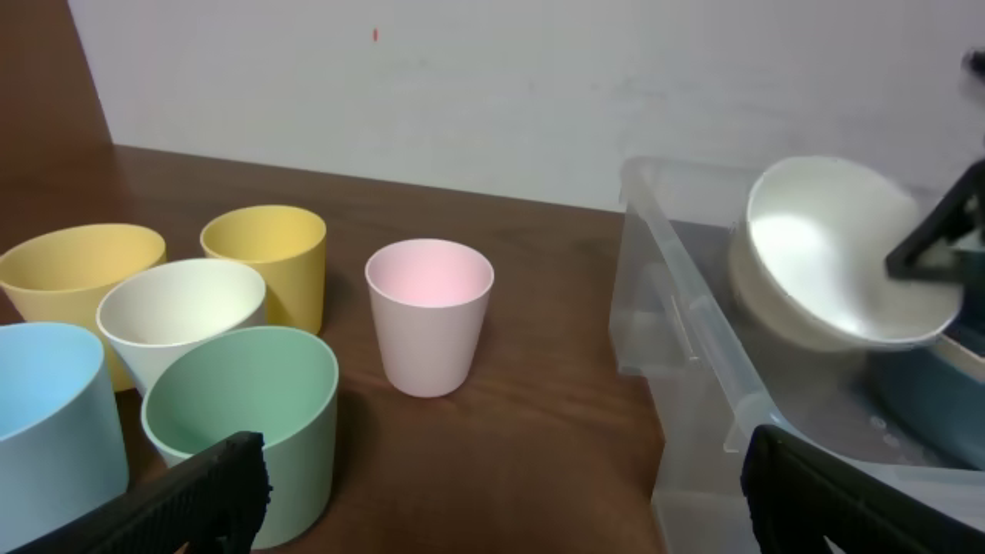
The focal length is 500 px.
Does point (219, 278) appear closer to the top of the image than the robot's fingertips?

Yes.

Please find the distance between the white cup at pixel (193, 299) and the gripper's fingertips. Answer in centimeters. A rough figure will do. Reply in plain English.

I'd put it at 27 centimeters.

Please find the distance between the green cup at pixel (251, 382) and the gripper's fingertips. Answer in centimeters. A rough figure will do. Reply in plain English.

I'd put it at 20 centimeters.

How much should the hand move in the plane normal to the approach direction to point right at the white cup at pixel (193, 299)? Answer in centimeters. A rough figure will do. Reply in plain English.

You'd move 18 centimeters left and 7 centimeters down.

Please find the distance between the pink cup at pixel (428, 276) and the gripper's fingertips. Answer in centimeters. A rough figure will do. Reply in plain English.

I'd put it at 25 centimeters.

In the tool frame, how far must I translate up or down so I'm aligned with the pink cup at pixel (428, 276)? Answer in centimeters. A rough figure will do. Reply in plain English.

Move 8 centimeters down.

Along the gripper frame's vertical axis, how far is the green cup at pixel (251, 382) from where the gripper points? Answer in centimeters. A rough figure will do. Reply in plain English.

Shift 9 centimeters down.

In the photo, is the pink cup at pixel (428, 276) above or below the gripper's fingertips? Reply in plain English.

In the photo, the pink cup at pixel (428, 276) is above the gripper's fingertips.

